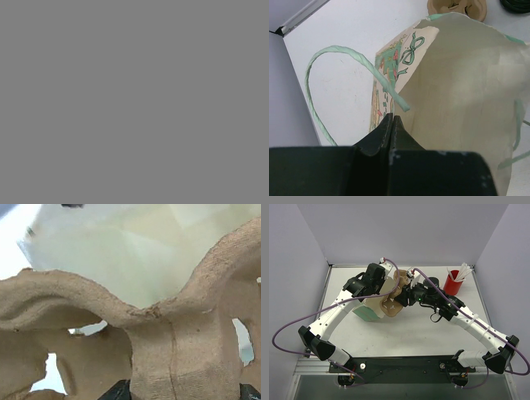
<question>By how much does the camera's distance to the spot at pixel column 3, row 210 exceed its distance to the spot at pixel column 212, row 374 in cm?</question>
<answer>63.3</answer>
<question>Looking at this photo, what's the depth of the spot at pixel column 16, row 251 in cm?</question>
<answer>64.9</answer>
<question>Determine whether the spot at pixel column 93, row 368 or the spot at pixel column 255, row 272 is closer to the camera.</question>
<answer>spot at pixel column 255, row 272</answer>
<question>What is the range offset of the spot at pixel column 93, row 370 behind the spot at pixel column 244, row 232 in cm?</question>
<answer>6.2</answer>
<question>I'd like to know the distance between the spot at pixel column 255, row 272 and the spot at pixel column 212, row 374. I need it in cm.</question>
<answer>3.9</answer>
<question>Can you measure the spot at pixel column 244, row 232 to the spot at pixel column 93, row 370 in cm?</question>
<answer>9.4</answer>
